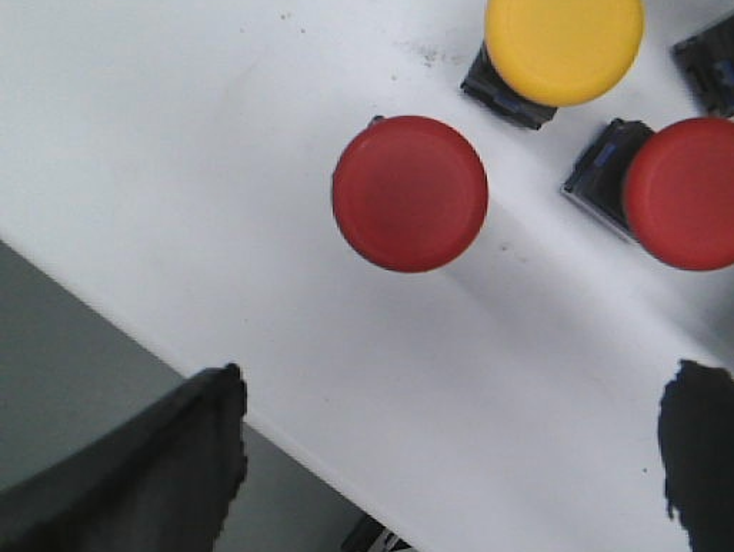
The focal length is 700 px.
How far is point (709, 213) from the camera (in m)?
0.173
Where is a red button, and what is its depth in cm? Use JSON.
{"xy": [410, 190], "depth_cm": 16.9}
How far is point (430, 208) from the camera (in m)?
0.169
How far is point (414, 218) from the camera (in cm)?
16.9
